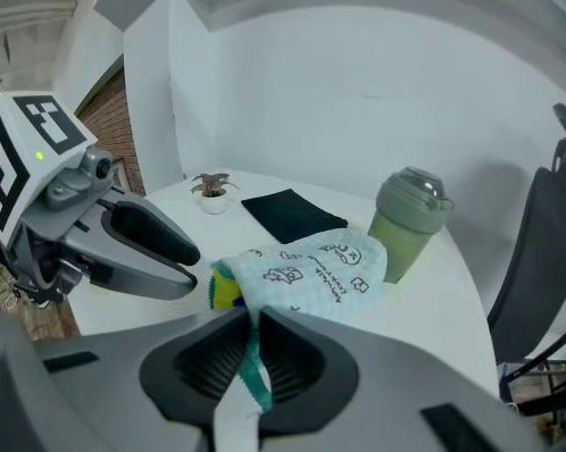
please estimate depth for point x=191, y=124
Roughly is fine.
It's about 52 cm away.

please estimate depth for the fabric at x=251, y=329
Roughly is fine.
It's about 10 cm away.

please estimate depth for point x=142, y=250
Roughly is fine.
It's about 10 cm away.

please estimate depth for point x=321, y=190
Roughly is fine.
It's about 50 cm away.

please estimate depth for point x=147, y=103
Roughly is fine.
It's about 46 cm away.

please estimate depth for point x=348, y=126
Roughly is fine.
It's about 47 cm away.

